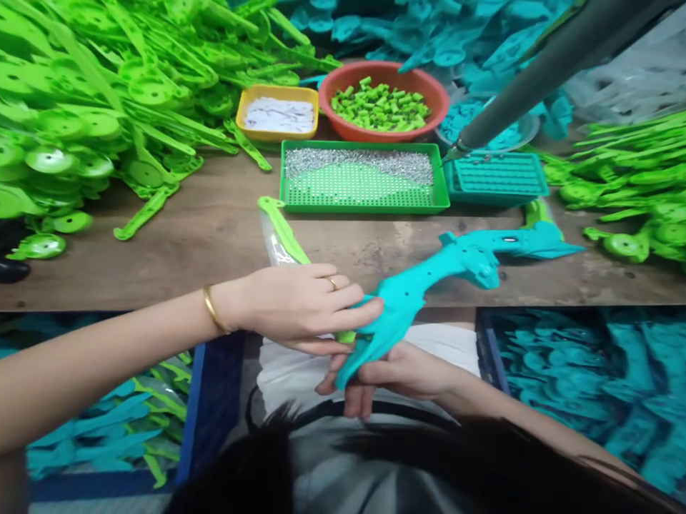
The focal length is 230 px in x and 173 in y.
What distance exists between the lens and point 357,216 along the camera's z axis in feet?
1.155

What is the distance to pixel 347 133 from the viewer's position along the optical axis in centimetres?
35.3

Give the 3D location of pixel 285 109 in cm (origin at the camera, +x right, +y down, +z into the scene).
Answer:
(-9.5, -31.5, 35.5)

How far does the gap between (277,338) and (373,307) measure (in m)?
0.085

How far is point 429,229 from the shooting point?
0.364m

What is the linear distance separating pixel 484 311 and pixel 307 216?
463 mm

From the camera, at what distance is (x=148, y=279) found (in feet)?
0.945

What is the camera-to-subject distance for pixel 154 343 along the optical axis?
0.499 feet

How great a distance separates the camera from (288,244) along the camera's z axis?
0.213m

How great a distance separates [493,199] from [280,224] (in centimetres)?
31.3

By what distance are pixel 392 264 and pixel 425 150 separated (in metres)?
0.255

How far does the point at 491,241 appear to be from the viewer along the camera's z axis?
0.309m

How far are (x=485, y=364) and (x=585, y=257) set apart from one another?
1.080ft

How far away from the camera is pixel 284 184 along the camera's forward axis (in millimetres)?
342

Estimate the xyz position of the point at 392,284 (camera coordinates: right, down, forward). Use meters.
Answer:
(0.049, 0.037, 0.235)

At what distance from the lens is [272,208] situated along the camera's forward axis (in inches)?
8.65

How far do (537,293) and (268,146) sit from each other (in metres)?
0.511

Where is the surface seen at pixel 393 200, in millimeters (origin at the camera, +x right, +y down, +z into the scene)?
(76, -118, 362)
